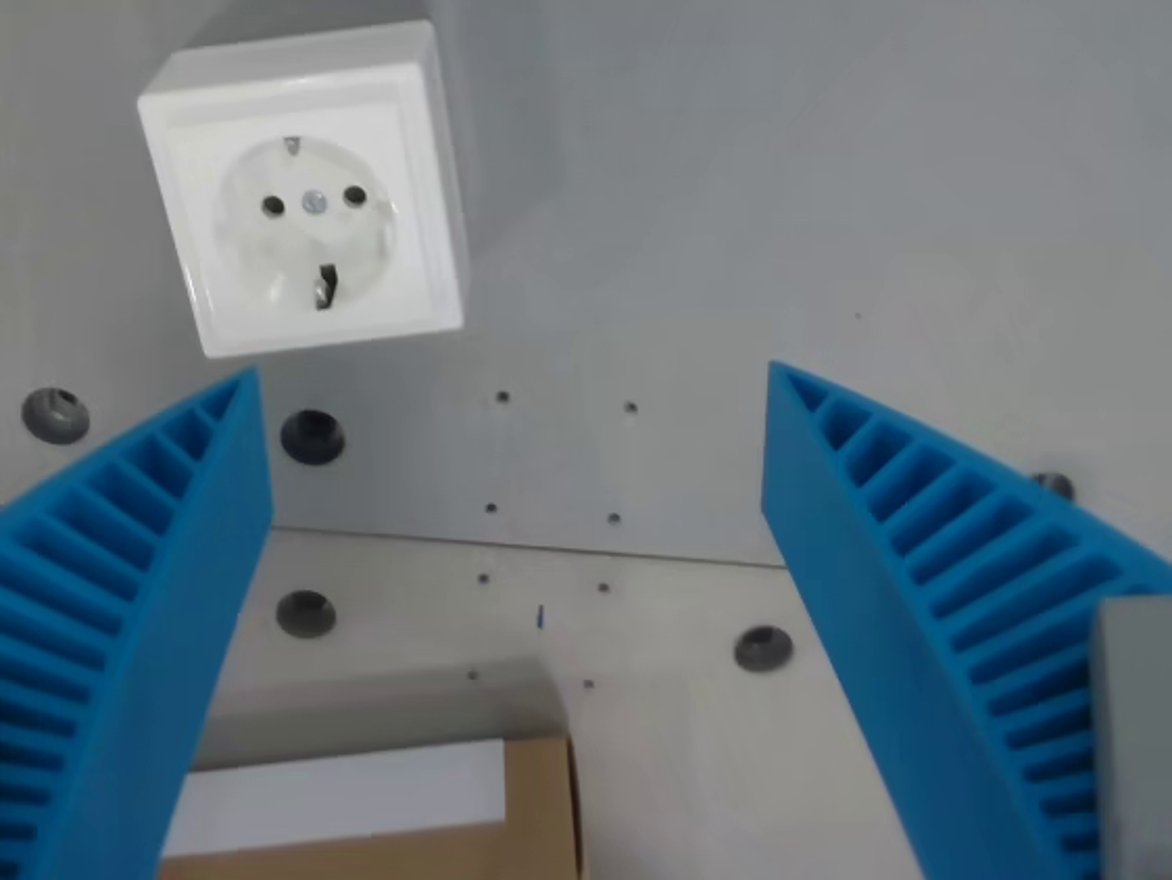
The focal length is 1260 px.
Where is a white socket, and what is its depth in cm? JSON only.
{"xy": [303, 151], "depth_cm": 27.9}
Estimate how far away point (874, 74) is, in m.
0.31
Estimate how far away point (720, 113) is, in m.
0.32
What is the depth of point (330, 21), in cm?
30.6
